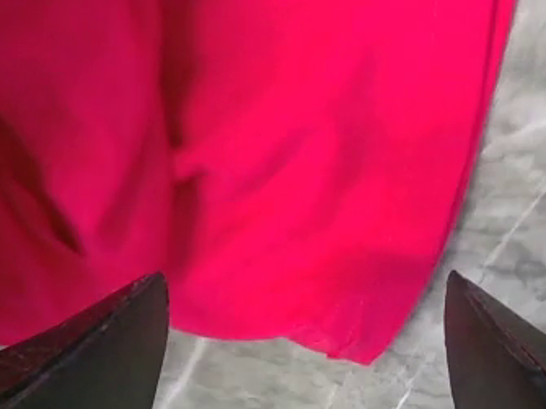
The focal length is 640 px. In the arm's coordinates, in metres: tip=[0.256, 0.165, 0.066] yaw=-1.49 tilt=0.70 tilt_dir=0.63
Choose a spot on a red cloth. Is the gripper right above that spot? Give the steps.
Red cloth: at (101, 56)
Where the gripper would land: (383, 223)
Offset right in the picture ≈ -0.078 m
Offset up in the picture ≈ 0.049 m
Picture right, in the arm's axes = (cos(yaw), sin(yaw)) = (cos(-1.49), sin(-1.49)) = (0.081, -0.997)
Picture up, in the arm's axes = (-sin(yaw), cos(yaw)) = (0.997, 0.081)
Move = offset right × picture right + offset up × picture up = -0.078 × (0.081, -0.997) + 0.049 × (0.997, 0.081) = (0.043, 0.082) m
Goal = tip + move = (0.256, 0.165) + (0.043, 0.082) = (0.299, 0.247) m
Distance to move = √(0.043² + 0.082²) = 0.093 m
Lined up (within 0.02 m)? 0.093 ≥ 0.02, so no
